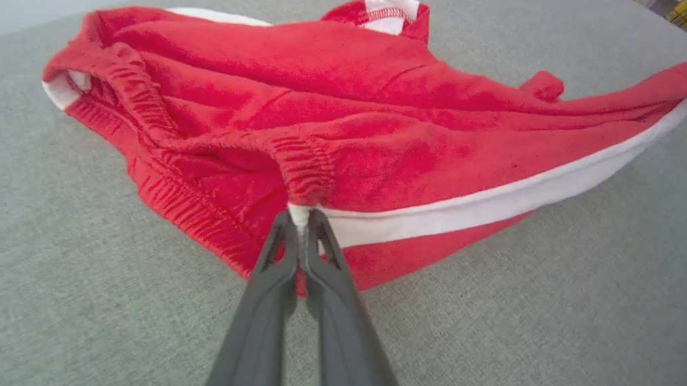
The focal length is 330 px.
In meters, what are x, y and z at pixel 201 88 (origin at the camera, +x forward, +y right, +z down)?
(0.183, -0.083, -0.061)

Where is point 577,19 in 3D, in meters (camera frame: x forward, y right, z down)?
(0.373, 0.255, -0.190)

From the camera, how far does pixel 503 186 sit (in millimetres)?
174

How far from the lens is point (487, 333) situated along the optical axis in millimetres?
163

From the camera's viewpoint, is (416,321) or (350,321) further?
(416,321)

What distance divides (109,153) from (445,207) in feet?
0.597

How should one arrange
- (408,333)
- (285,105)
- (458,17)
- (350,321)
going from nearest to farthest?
(350,321)
(408,333)
(285,105)
(458,17)

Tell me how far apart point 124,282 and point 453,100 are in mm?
198

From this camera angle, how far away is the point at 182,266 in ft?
0.476

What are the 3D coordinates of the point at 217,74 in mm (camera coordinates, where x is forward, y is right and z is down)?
(188, -74, -70)

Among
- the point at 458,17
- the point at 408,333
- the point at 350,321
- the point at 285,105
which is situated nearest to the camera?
the point at 350,321

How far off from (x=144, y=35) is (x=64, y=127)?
75 mm

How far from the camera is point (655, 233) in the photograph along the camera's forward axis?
0.222 m

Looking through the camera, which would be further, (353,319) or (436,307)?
(436,307)

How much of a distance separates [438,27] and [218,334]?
1.017 feet

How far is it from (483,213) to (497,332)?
59 millimetres

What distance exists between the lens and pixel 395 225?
6.16 inches

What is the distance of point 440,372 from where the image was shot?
15.1cm

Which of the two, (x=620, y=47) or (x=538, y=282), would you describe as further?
(x=620, y=47)

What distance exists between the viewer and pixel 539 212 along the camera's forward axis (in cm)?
20.7

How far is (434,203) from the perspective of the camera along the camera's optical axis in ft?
0.536

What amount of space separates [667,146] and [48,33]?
507 millimetres

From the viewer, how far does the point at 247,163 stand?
15.8cm
